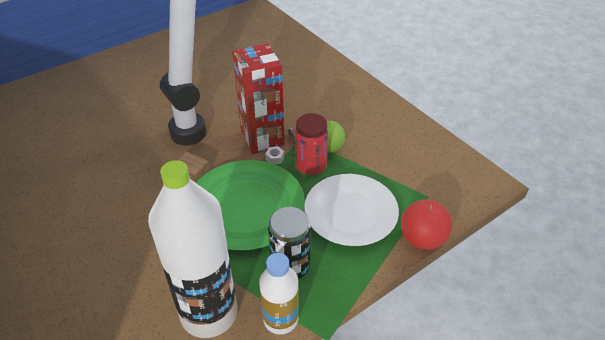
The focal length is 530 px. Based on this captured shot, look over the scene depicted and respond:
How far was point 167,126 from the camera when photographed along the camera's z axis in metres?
1.118

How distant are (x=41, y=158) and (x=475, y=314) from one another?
1.395m

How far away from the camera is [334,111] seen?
1152 millimetres

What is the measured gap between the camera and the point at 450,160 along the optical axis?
3.434 feet

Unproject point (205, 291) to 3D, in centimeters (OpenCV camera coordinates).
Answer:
(-12.7, 15.9, 70.0)

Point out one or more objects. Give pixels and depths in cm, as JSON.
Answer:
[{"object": "box", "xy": [259, 96], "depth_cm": 96.5}, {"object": "jar", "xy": [291, 237], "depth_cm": 77.3}, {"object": "plate", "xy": [251, 199], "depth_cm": 97.1}]

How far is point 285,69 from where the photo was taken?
1262mm

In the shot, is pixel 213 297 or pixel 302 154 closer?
pixel 213 297

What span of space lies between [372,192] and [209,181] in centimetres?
30.2

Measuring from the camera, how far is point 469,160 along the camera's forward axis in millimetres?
1048

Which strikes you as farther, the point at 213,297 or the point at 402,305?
the point at 402,305

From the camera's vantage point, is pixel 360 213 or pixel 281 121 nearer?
pixel 360 213

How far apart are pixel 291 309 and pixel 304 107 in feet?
1.735

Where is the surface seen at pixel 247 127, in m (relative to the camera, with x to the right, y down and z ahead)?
(-0.106, -0.082, 1.025)

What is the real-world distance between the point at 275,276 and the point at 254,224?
239 mm

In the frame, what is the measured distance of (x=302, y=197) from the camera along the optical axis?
3.152 ft

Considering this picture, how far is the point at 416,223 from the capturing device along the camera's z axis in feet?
2.802

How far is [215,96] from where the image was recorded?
1188 mm
